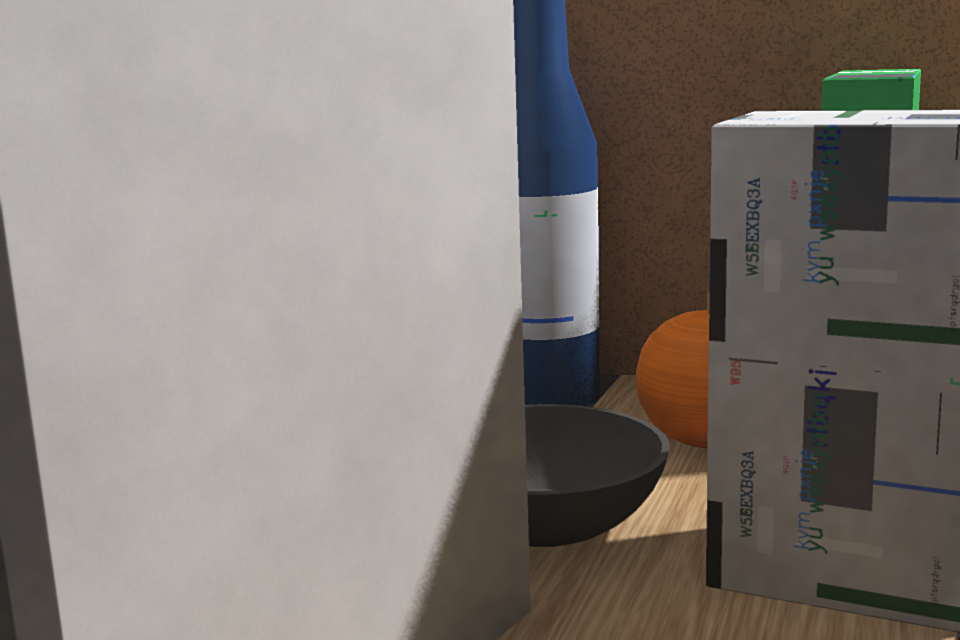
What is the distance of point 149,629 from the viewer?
0.247 meters

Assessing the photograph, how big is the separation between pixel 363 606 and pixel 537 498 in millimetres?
108

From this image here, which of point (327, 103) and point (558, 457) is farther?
point (558, 457)

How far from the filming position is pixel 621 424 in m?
0.481

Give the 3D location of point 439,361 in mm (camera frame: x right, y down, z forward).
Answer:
(-12, 12, 328)

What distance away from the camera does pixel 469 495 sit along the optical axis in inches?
13.74

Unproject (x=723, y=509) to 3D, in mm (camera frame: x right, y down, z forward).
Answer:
(85, 66, 392)

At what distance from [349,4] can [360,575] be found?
0.498ft

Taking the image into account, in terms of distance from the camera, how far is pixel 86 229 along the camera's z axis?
0.731 feet

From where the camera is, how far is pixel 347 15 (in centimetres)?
27.9

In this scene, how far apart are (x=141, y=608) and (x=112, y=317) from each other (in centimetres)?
6.5

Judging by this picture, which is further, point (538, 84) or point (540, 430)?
point (538, 84)

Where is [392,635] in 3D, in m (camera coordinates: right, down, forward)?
(-0.025, 0.091, 0.323)

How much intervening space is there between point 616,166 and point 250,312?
395 mm

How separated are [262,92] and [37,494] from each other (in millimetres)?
101

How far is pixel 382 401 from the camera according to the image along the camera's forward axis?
0.308 metres

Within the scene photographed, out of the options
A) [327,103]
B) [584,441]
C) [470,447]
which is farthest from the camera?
[584,441]

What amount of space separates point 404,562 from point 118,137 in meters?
0.154

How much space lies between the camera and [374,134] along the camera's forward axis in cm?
29.3

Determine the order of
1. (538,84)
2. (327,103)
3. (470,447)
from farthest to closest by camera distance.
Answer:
(538,84)
(470,447)
(327,103)

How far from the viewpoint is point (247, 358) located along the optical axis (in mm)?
263

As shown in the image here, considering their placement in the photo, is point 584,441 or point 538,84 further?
point 538,84

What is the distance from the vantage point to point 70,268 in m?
0.221
